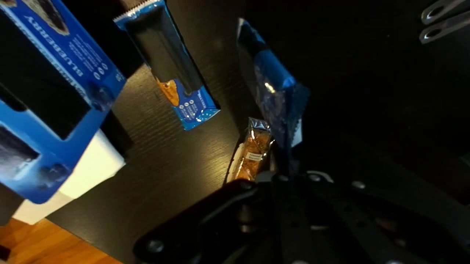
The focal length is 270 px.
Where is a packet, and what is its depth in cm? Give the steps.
Pixel: (250, 155)
Edges: (238, 148), (264, 159)
Size in the image = √((264 - 238)² + (159 - 148)²) = 28 px
Actual size ≈ 3.8 cm
Depth = focal length × actual size / size in the image = 270 × 3.8 / 28 = 36.6 cm
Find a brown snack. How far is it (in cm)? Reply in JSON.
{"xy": [167, 86], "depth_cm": 28.7}
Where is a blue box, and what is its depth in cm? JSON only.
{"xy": [43, 146], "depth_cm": 15.9}
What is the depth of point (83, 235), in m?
0.416
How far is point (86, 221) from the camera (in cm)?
40.0
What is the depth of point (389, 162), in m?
0.293
